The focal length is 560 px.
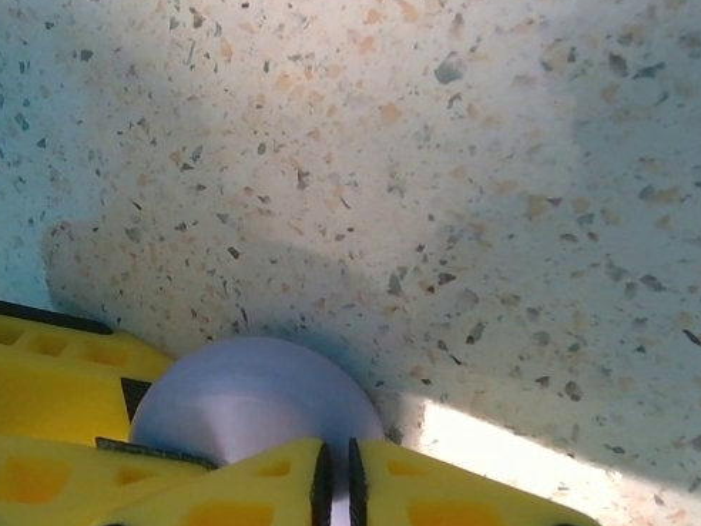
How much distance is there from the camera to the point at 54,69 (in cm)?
12.0

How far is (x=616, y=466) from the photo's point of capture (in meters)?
0.09

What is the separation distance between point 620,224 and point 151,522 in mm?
74

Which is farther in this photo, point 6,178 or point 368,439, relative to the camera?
point 6,178

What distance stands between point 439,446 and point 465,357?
2.0cm

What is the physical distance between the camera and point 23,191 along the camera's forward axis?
13.6 cm

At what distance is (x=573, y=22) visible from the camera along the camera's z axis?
77 millimetres

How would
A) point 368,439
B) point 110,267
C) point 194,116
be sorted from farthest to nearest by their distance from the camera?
point 110,267 → point 194,116 → point 368,439

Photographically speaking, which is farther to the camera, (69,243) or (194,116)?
(69,243)

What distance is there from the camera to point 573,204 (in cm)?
8.4

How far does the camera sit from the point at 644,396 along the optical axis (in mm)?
88

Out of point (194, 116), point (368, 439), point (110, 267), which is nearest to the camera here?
point (368, 439)

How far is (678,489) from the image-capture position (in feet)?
0.29

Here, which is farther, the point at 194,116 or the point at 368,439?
the point at 194,116

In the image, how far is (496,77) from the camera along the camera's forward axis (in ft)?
0.27

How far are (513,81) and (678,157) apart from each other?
0.03 metres

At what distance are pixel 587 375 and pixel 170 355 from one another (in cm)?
9.0

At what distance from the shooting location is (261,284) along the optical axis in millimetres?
113

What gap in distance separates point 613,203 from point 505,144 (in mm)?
18

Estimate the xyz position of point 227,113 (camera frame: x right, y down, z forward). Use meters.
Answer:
(-0.023, -0.028, 0.105)

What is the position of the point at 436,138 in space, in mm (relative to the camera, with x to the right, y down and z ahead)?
(14, -20, 90)

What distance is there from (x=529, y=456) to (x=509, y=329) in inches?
0.95

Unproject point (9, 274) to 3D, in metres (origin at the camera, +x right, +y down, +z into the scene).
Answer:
(-0.094, 0.003, 0.148)
